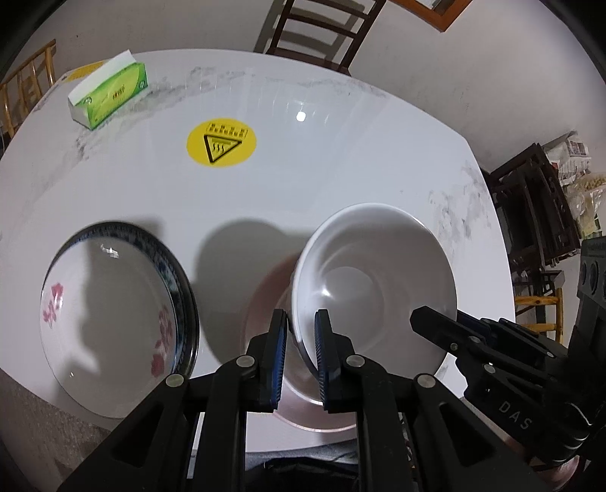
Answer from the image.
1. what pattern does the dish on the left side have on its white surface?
It has pink flowers on it.
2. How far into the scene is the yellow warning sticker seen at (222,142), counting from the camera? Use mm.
The camera depth at the yellow warning sticker seen at (222,142) is 279 mm.
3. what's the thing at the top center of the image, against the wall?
It's a dark brown chair with a slatted back.
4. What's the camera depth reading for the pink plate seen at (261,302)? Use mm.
The image puts the pink plate seen at (261,302) at a depth of 155 mm.
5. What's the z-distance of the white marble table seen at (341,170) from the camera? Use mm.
In this image, the depth of the white marble table seen at (341,170) is roughly 325 mm.
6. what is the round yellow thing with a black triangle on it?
It's a hot-surface warning sticker on the tabletop.
